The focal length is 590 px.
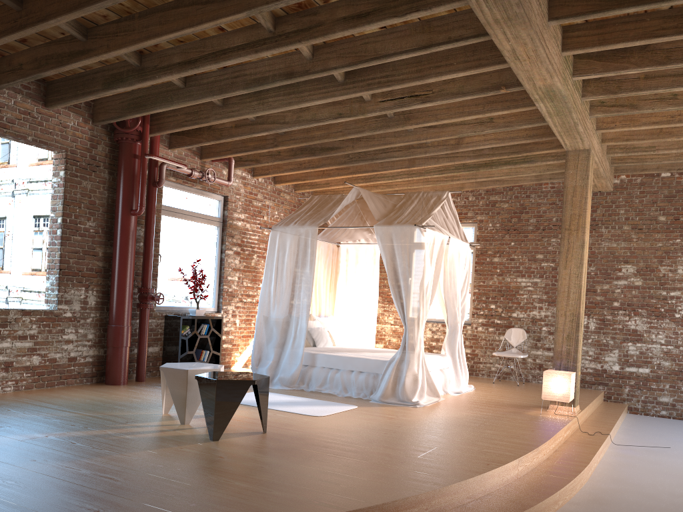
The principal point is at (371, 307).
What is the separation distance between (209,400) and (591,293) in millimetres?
6747

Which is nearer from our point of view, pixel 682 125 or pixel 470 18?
pixel 470 18

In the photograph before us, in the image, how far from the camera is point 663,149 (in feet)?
25.6

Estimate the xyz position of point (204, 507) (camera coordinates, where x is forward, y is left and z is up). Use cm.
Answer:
(319, 90, -109)

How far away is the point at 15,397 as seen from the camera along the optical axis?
5973 mm

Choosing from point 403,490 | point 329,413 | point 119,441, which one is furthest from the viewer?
point 329,413

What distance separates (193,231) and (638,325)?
6856 millimetres

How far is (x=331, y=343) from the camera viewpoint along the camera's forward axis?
8.53m

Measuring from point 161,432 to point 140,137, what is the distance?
3954mm

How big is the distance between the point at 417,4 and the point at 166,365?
371 centimetres

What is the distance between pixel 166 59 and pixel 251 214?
13.4 ft

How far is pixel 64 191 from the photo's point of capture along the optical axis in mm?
6661

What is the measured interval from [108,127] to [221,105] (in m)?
1.51

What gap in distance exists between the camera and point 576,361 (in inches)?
273

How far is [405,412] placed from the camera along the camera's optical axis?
639 centimetres

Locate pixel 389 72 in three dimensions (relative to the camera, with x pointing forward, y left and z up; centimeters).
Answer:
(579, -17, 231)

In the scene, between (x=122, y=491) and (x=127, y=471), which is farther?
(x=127, y=471)

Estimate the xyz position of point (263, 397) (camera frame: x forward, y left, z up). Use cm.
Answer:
(492, 90, -75)

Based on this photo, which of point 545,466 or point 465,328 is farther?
point 465,328

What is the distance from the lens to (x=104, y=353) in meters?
7.24

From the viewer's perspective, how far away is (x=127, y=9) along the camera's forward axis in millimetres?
4868

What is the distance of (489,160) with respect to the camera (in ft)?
29.2

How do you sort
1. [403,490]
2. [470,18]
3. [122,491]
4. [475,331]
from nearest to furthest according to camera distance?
1. [122,491]
2. [403,490]
3. [470,18]
4. [475,331]
